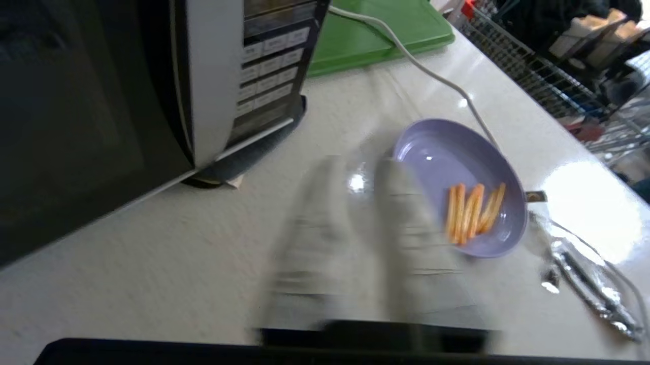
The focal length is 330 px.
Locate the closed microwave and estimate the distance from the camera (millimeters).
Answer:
[102,101], 176 millimeters

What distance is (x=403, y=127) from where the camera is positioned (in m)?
0.48

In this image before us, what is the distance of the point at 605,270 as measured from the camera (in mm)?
459

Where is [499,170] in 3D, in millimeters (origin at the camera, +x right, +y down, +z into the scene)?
(249, -19, 470)

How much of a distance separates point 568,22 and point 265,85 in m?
1.01

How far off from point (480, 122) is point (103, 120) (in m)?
0.52

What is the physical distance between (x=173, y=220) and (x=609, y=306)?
549 mm

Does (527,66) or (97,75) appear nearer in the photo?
(97,75)

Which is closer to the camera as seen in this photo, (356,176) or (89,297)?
(89,297)

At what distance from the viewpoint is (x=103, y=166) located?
21.6cm

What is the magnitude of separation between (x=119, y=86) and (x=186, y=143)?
66 mm

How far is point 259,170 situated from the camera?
0.38m

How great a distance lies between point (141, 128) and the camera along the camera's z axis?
0.699 feet

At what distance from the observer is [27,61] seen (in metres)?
0.14

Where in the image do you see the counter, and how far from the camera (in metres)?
(152, 264), 0.292 metres

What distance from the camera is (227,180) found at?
0.34 m

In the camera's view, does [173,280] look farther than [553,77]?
No

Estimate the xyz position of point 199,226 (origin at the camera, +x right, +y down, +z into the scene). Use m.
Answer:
(-0.125, 0.043, 0.323)

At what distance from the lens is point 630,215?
54.1 centimetres
